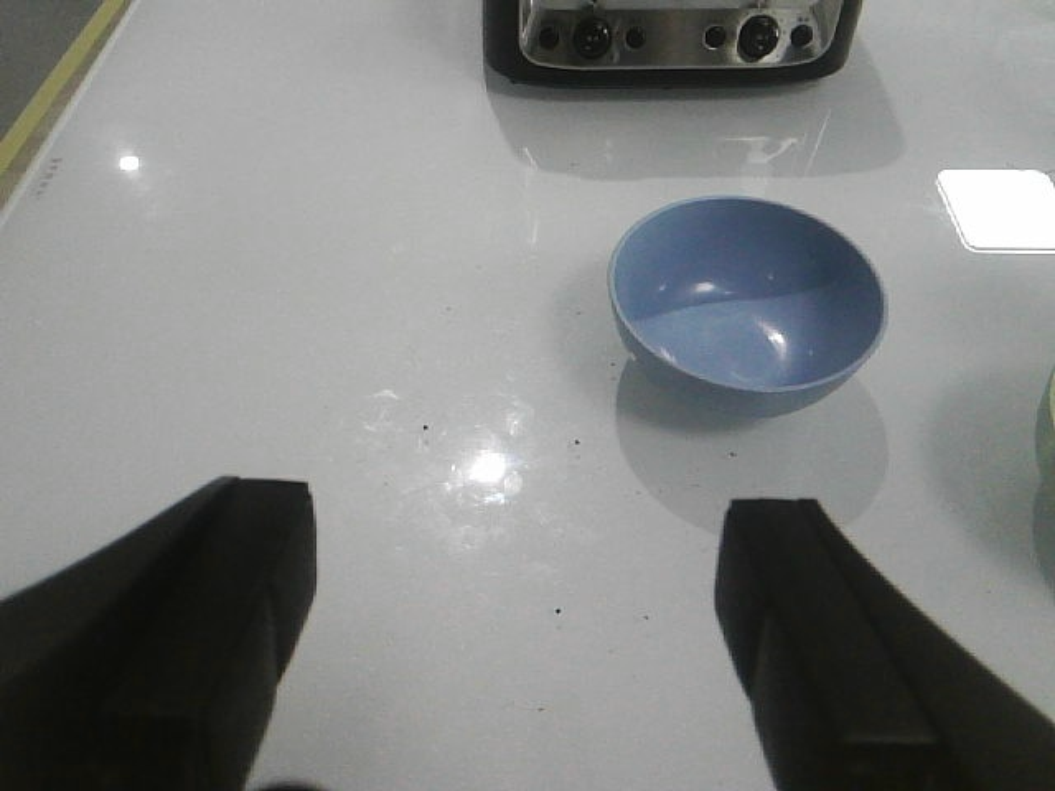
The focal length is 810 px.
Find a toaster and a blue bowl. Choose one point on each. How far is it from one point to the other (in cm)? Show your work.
Toaster: at (548, 42), depth ≈ 57.0 cm
Blue bowl: at (749, 308), depth ≈ 46.0 cm
Difference in the image plane ≈ 22.4 cm
Depth difference = 57.0 - 46.0 = 11.0 cm
Straight-line distance = √(difference in the image plane² + depth difference²) = √(22.4² + 11.0²) = 25.0 cm
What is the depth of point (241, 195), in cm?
53.7
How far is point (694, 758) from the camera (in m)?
0.319
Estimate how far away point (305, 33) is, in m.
0.665
